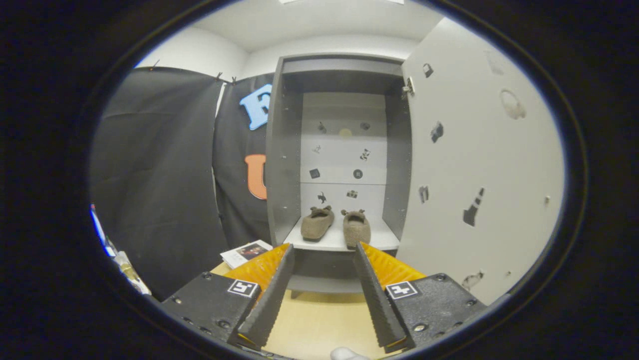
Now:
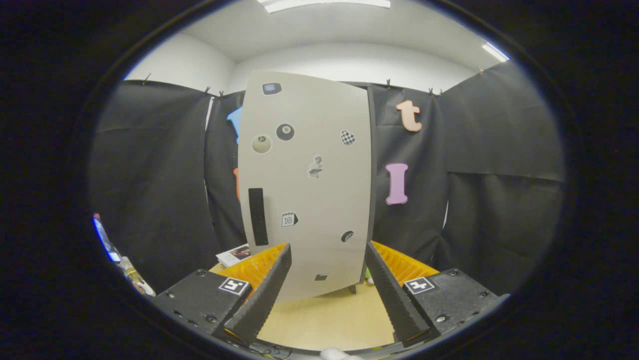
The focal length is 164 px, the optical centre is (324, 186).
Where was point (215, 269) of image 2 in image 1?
[220, 270]
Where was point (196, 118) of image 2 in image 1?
[207, 103]
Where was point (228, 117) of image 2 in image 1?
[241, 102]
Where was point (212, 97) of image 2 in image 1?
[224, 83]
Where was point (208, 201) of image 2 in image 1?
[216, 192]
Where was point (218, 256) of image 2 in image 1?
[223, 255]
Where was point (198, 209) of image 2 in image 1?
[205, 200]
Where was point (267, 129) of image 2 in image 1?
moved
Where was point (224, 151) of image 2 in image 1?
[235, 137]
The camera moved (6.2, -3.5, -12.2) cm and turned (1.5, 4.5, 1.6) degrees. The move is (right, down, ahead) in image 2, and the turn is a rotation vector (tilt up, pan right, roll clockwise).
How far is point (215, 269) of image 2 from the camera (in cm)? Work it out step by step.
Same point in image 1: (220, 270)
Lens distortion: too large to triangulate
Estimated depth ≈ 68.8 cm
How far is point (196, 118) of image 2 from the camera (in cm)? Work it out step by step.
Same point in image 1: (207, 103)
Lens distortion: too large to triangulate
Estimated depth ≈ 86.7 cm
